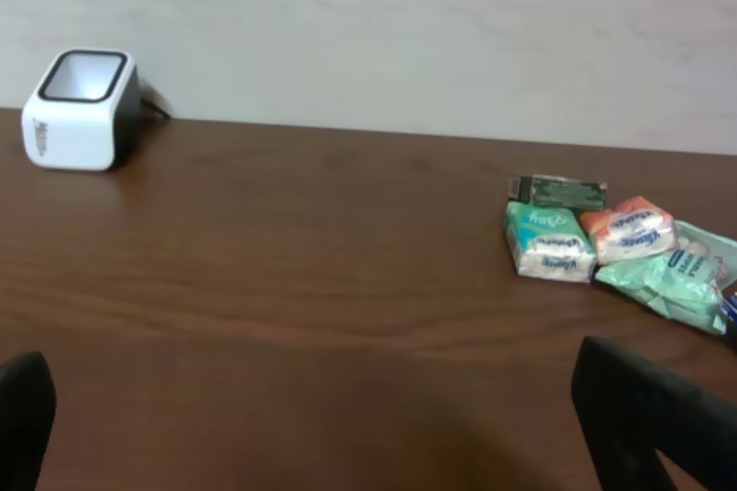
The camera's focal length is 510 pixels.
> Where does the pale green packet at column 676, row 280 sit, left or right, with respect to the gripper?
right
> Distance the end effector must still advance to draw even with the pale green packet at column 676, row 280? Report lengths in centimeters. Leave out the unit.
22.7
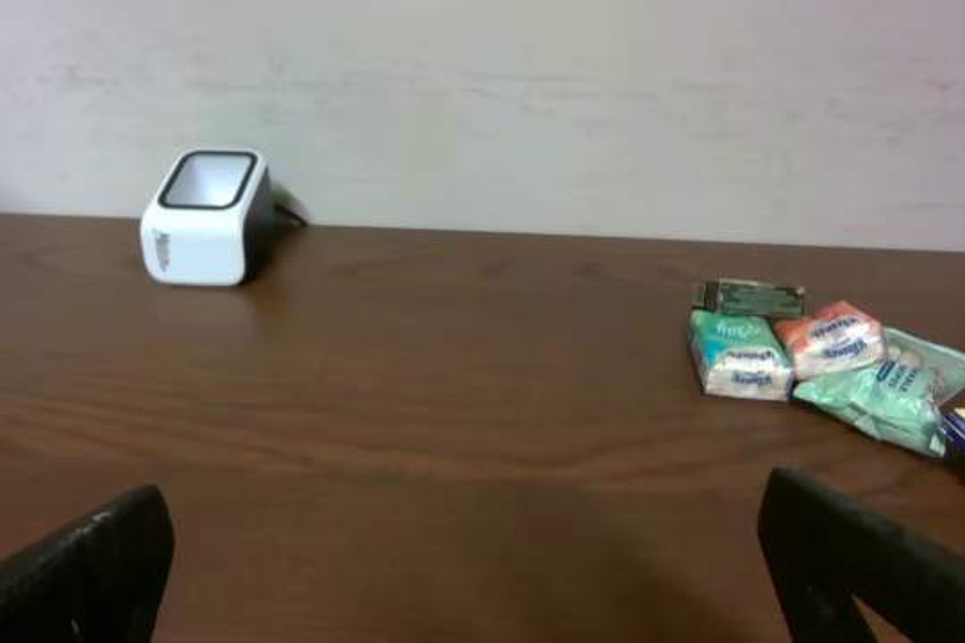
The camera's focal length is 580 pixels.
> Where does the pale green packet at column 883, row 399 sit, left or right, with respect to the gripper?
right
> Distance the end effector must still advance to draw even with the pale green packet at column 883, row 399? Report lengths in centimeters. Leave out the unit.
22.5
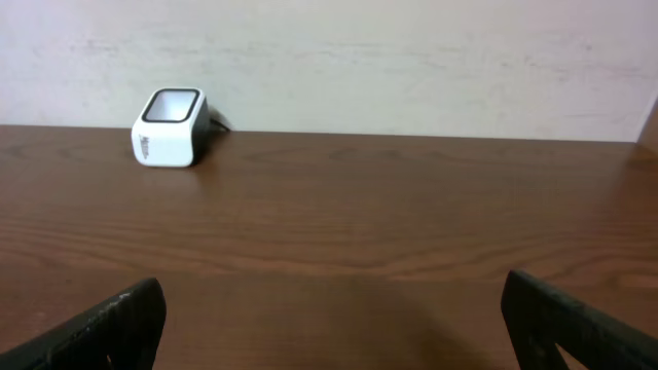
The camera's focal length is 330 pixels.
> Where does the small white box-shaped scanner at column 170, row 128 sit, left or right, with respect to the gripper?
left
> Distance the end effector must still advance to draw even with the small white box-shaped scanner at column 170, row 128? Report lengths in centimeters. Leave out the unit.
38.2
